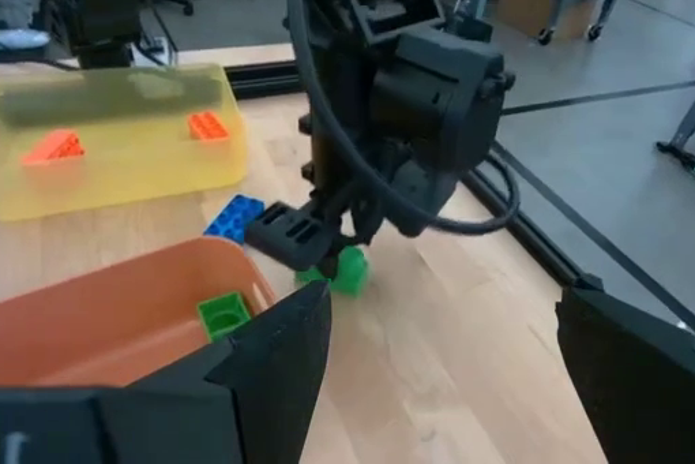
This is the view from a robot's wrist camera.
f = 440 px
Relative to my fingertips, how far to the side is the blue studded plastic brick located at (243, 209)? Left: 16 centimetres
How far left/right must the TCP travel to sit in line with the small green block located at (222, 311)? Left: 14 centimetres
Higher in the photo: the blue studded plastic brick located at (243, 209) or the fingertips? The blue studded plastic brick located at (243, 209)
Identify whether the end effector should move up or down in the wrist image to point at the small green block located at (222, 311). Down
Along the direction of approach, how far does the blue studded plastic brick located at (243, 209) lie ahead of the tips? 32 centimetres
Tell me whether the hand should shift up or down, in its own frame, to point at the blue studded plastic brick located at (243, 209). Down
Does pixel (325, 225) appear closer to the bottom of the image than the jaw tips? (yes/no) No
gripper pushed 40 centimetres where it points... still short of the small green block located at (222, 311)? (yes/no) No
